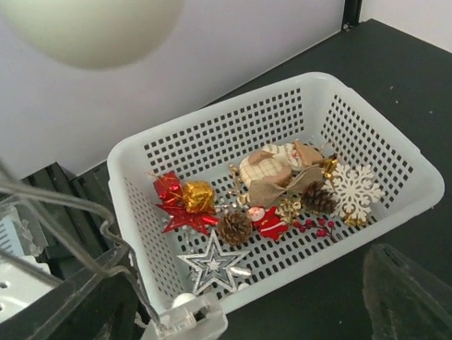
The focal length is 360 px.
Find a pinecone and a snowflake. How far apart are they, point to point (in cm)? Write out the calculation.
Pinecone: at (235, 225), depth ≈ 45.6 cm
Snowflake: at (356, 188), depth ≈ 49.8 cm
Difference across the image ≈ 17.1 cm
Depth difference = 49.8 − 45.6 = 4.2 cm
Total distance = √(difference across the image² + depth difference²) = √(17.1² + 4.2²) = 17.6 cm
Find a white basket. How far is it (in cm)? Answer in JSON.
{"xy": [311, 107], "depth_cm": 57.1}
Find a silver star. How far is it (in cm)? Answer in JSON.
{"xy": [212, 264], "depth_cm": 45.0}
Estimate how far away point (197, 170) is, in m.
0.546
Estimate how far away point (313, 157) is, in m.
0.544
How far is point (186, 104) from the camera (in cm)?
71.9
